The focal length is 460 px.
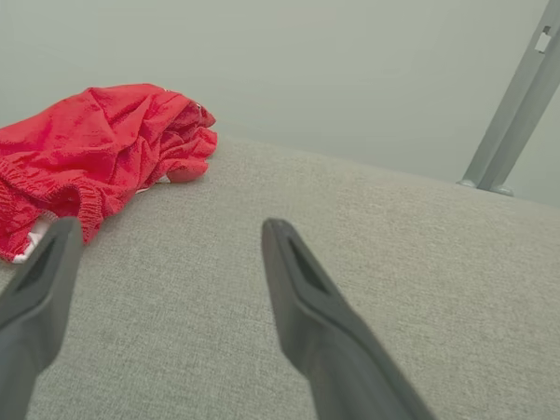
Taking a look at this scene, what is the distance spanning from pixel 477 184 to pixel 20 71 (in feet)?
2.707

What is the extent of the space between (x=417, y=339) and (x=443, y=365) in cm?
1.9

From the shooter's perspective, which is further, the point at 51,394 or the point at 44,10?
the point at 44,10

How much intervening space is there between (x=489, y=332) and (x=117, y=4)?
0.681 m

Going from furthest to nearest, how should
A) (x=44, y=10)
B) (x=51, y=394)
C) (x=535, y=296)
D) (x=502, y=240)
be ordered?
1. (x=44, y=10)
2. (x=502, y=240)
3. (x=535, y=296)
4. (x=51, y=394)

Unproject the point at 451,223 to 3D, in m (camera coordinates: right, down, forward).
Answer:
(0.138, 0.012, 0.425)

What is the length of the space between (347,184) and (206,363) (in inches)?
10.01

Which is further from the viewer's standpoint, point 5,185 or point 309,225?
point 309,225

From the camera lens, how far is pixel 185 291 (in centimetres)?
27.6

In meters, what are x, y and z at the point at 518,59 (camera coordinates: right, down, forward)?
(0.339, -0.221, 0.764)

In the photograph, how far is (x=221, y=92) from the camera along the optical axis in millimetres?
780

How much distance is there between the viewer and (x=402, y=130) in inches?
32.29

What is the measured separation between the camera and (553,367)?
0.302 m

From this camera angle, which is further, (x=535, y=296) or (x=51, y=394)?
(x=535, y=296)

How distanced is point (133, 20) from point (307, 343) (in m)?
0.751

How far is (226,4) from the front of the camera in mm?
709

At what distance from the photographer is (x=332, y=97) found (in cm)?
78.8

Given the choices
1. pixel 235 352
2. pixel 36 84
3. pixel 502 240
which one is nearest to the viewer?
pixel 235 352

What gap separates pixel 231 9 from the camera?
71.4 cm

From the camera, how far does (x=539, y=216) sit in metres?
0.493

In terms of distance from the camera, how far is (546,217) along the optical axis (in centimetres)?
49.2

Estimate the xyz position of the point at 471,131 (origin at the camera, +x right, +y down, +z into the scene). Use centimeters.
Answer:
(29.5, -12.5, 82.1)

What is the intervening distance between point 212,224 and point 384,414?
0.909 feet
